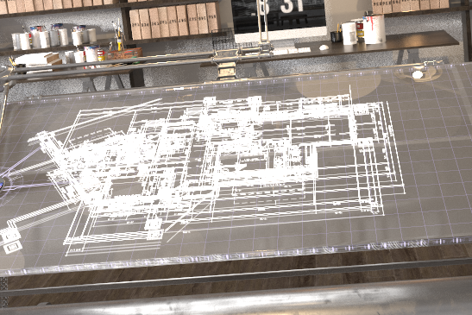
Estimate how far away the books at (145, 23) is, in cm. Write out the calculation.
Endpoints: (143, 8), (146, 39)
Real span ≈ 22.8 cm
Span in pixels = √((146 - 143)² + (39 - 8)²) = 31 px
Focal length ≈ 760 px
Depth = focal length · real span / span in pixels = 760 · 22.8 / 31 = 559.0 cm
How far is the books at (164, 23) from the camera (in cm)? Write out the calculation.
Endpoints: (162, 6), (164, 37)
Real span ≈ 22.7 cm
Span in pixels = √((164 - 162)² + (37 - 6)²) = 31 px
Depth = focal length · real span / span in pixels = 760 · 22.7 / 31 = 556.5 cm
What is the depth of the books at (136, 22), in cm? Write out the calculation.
Endpoints: (133, 9), (137, 40)
Real span ≈ 22.9 cm
Span in pixels = √((137 - 133)² + (40 - 9)²) = 31 px
Depth = focal length · real span / span in pixels = 760 · 22.9 / 31 = 561.4 cm
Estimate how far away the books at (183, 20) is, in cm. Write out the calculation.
Endpoints: (180, 5), (184, 35)
Real span ≈ 22.8 cm
Span in pixels = √((184 - 180)² + (35 - 5)²) = 30 px
Depth = focal length · real span / span in pixels = 760 · 22.8 / 30 = 577.6 cm
